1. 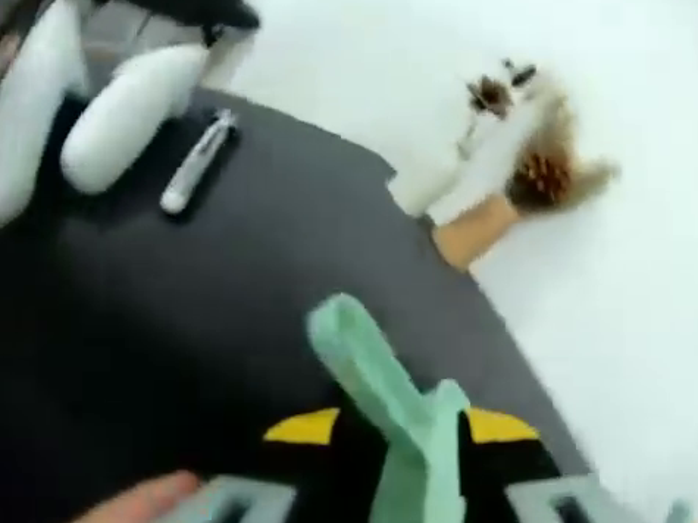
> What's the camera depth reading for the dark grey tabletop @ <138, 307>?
approx. 8.9 cm
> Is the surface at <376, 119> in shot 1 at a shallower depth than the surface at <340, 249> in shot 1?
no
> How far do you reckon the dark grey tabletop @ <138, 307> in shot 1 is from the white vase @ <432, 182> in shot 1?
approx. 44.2 cm
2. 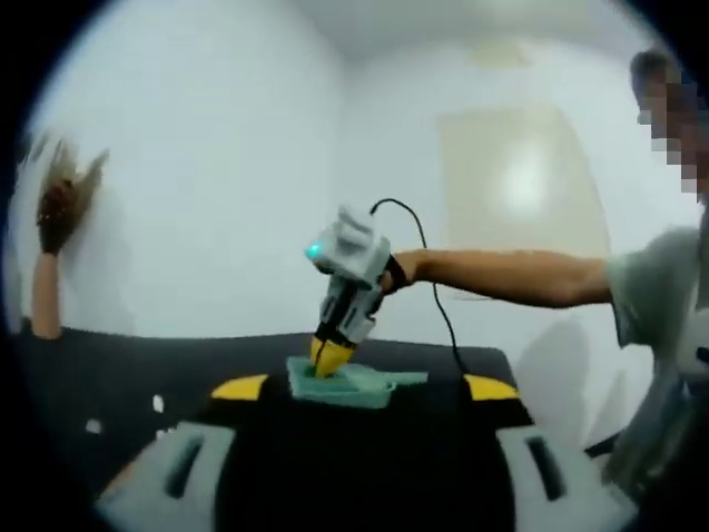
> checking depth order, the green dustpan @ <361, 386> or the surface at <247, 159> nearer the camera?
the green dustpan @ <361, 386>
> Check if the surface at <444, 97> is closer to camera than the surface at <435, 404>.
no
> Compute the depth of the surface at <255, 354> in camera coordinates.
approx. 45.1 cm
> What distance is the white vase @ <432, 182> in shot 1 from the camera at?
approx. 45.7 cm
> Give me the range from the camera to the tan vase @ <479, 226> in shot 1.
approx. 45.3 cm
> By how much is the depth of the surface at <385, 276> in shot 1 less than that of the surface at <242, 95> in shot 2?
30.9 cm
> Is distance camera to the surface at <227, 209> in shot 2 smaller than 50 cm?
no
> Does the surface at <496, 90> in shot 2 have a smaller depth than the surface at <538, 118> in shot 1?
no
